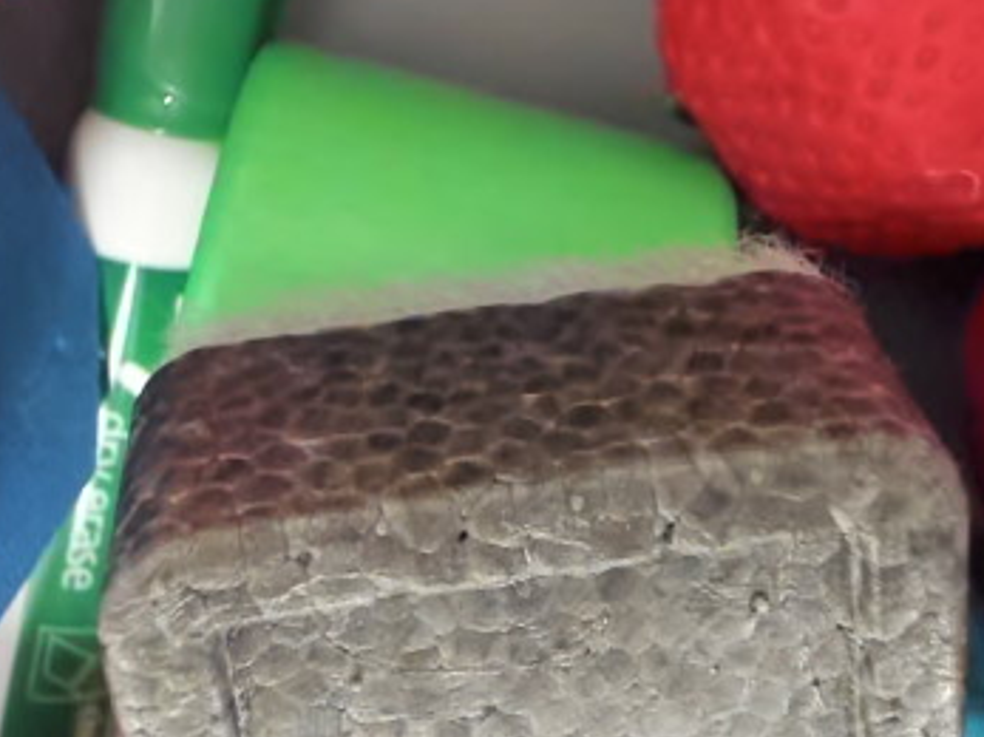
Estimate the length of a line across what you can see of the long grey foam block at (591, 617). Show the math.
Real size ≈ 4.9 cm
Opposite edges: (106, 617), (962, 617)
Size in pixels = 962 - 106 = 856 px
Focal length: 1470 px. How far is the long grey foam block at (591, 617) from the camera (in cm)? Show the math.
Distance from the camera = focal length × real size / size in pixels = 1470 × 4.9 / 856 = 8.4 cm
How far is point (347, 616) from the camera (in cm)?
8.3
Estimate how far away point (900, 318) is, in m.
0.160
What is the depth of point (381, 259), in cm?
11.9
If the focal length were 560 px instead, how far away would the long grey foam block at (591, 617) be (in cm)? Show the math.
Distance from the camera = focal length × real size / size in pixels = 560 × 4.9 / 856 = 3.2 cm
